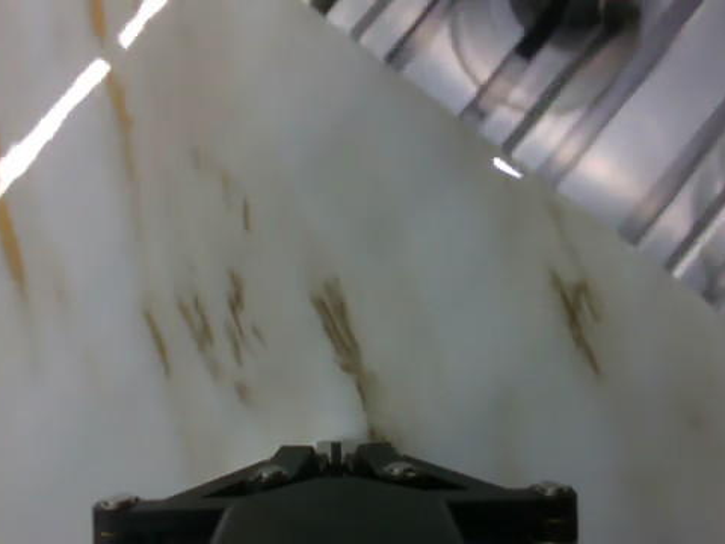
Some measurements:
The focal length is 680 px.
Question: How far would I have to move to get from the surface at x=567, y=340 to the surface at x=76, y=179 in a straight line?
1. 69 mm
2. 215 mm
3. 39 mm
4. 122 mm
Answer: 2.

Question: Please determine how far apart the surface at x=114, y=150 and the surface at x=358, y=307 are.
1. 200 mm
2. 124 mm
Answer: 2.

Question: Say the depth of the surface at x=114, y=150.
1. 289 mm
2. 502 mm
Answer: 1.

